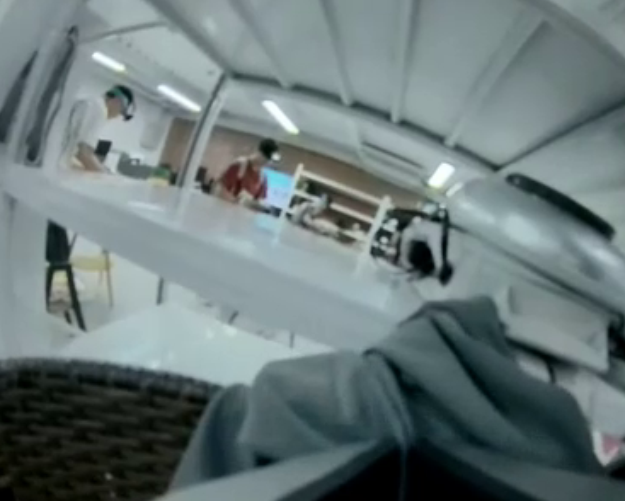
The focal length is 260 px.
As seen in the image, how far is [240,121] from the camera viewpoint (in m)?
5.742

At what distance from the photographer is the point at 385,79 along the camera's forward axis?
57.5 centimetres

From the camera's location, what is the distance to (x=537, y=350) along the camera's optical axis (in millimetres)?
162

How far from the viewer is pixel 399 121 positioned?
0.731 m

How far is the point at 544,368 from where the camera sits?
147 millimetres

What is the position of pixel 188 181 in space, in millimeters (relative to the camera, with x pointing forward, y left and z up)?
(934, 435, 245)

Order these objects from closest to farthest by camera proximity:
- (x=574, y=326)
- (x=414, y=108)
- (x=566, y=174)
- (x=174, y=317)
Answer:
1. (x=574, y=326)
2. (x=566, y=174)
3. (x=414, y=108)
4. (x=174, y=317)

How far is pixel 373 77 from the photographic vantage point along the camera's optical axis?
591 mm

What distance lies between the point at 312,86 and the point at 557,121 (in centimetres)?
67.0

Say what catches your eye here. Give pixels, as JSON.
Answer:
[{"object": "wicker basket", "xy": [26, 438]}]

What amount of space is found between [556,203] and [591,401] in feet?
0.755

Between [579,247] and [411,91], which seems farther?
[411,91]

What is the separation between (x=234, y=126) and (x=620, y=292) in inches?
256.96

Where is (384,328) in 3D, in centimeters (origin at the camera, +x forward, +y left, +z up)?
(19.2, -5.5, -6.1)

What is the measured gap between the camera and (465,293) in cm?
22.2

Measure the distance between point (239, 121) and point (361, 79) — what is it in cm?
588.6

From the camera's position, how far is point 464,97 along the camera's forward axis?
18.66 inches

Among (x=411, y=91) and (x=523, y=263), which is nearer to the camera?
(x=523, y=263)
